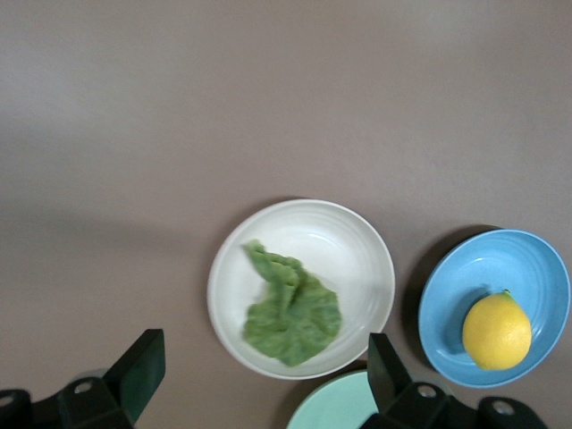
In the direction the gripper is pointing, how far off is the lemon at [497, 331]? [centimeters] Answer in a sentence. The forward offset of the lemon at [497, 331] from the gripper's fingertips along the gripper's pointing direction is 20.1 centimeters.
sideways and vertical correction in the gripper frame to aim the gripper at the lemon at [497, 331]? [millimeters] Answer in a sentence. The alignment correction needed for the lemon at [497, 331] in the end effector's frame is 235 millimeters to the right and 77 millimeters down.
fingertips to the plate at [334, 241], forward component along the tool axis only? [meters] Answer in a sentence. For the fingertips to be even with the plate at [334, 241], the arm must advance 0.212 meters.
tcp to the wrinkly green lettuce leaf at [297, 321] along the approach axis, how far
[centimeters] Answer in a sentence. Along where the gripper points, the separation between its tips and the wrinkly green lettuce leaf at [297, 321] is 20.1 centimeters.
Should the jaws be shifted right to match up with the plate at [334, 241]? Yes.
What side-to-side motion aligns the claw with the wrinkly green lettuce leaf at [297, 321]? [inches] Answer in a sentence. The left-right offset of the wrinkly green lettuce leaf at [297, 321] with respect to the end effector is 0.7 inches to the right.
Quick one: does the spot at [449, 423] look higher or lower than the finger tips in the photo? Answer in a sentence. The spot at [449, 423] is lower in the photo.
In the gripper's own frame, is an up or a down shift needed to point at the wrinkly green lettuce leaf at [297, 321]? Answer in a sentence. For pointing at the wrinkly green lettuce leaf at [297, 321], the required vertical shift in the gripper's frame is down.
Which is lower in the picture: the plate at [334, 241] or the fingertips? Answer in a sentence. In the picture, the fingertips appear lower than the plate at [334, 241].
